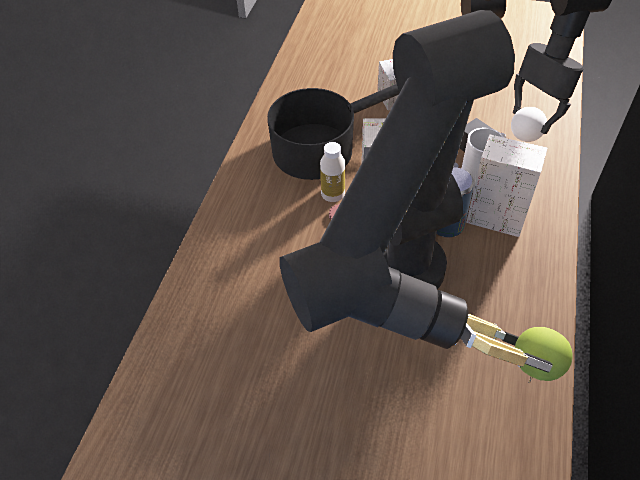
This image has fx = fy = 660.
(1) If I'm looking through this camera, how far away is point (238, 220)? (Unit: cm)
Solution: 124
(2) Tell me whether the pot seen at (314, 126) is closer to the camera than the bottle seen at (332, 173). Yes or no?
Solution: no
(3) From this vantage point, how far off is the ball seen at (528, 124)? (Unit: cm)
Solution: 123
